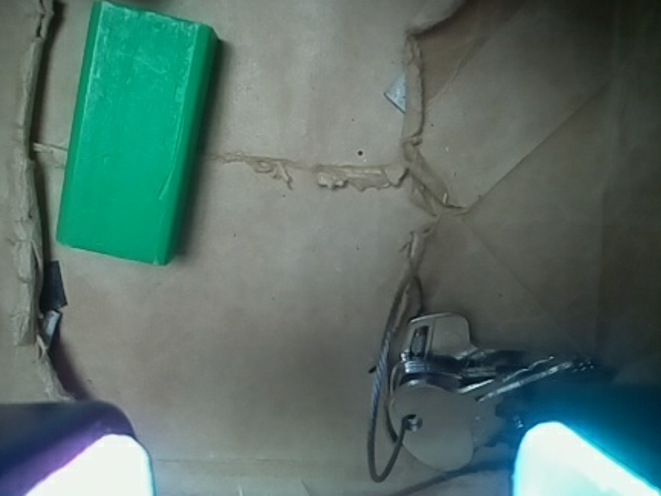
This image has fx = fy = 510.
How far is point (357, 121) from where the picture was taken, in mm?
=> 134 millimeters.
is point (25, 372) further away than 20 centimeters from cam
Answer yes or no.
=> No.
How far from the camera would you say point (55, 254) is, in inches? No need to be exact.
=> 5 inches.
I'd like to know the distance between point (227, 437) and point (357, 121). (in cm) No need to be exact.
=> 10 centimeters.
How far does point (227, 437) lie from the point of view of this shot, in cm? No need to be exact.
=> 15 centimeters.
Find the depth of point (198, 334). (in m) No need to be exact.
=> 0.14 meters.
